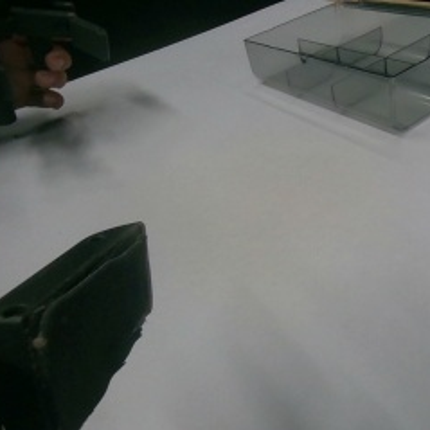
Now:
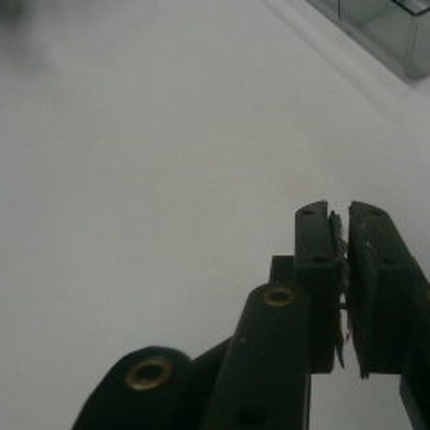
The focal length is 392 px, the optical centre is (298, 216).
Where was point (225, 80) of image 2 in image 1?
[252, 155]
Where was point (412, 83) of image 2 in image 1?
[400, 134]
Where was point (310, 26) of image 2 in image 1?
[311, 114]
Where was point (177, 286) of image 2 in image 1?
[236, 295]
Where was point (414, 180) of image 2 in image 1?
[419, 192]
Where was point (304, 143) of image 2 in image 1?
[324, 183]
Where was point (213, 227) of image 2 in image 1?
[260, 249]
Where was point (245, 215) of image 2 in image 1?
[286, 236]
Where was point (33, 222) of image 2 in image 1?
hidden
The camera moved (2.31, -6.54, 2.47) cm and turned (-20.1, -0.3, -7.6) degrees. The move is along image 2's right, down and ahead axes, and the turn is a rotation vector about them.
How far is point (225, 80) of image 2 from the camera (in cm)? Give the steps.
Match in image 1: (252, 155)
Lens distortion: small
Without the rotation = (252, 155) rotated by (20.1, 0.3, 7.6) degrees = (268, -7)
Disparity in y = -7 - 80 = -87 px
Pixels from centre = -7 - 216 = -223 px
Depth = (focal length * move down - pixels from centre * move ahead) / disparity = (392 * (-6.54) - (-223) * 2.47) / (-87) = (-2563.68 - (-550.81)) / (-87) = -2012.87 / (-87) = 23.1 cm
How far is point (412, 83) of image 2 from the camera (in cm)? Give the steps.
Match in image 1: (400, 134)
Lens distortion: small
Without the rotation = (400, 134) rotated by (20.1, 0.3, 7.6) degrees = (439, -10)
Disparity in y = -10 - 83 = -93 px
Pixels from centre = -10 - 216 = -226 px
Depth = (focal length * move down - pixels from centre * move ahead) / disparity = (392 * (-6.54) - (-226) * 2.47) / (-93) = (-2563.68 - (-558.22)) / (-93) = -2005.46 / (-93) = 21.6 cm
